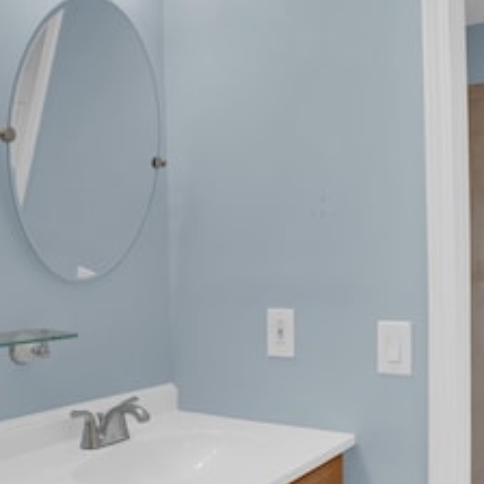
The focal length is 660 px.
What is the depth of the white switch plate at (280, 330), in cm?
174.0
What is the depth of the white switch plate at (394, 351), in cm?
156.2
